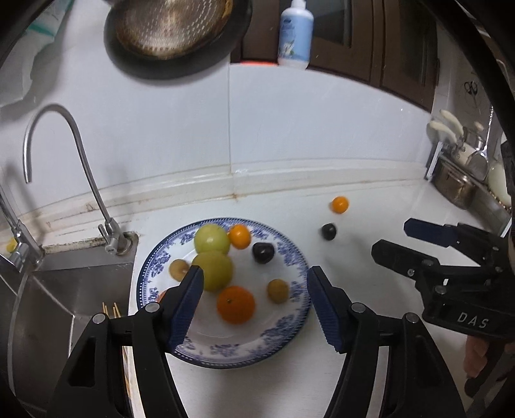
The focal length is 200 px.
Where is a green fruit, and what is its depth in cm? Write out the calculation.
Pixel: (211, 237)
Edge pixels: (194, 238), (229, 239)
Span in pixels = √((229 − 194)² + (239 − 238)²) = 35 px
Actual span ≈ 4.5 cm
Distance from the camera = focal length × actual span / span in pixels = 200 × 4.5 / 35 = 25.7 cm
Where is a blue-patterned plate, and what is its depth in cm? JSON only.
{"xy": [213, 343], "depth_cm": 17.0}
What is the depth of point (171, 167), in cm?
32.5
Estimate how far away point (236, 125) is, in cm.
31.0
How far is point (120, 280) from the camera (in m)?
0.244
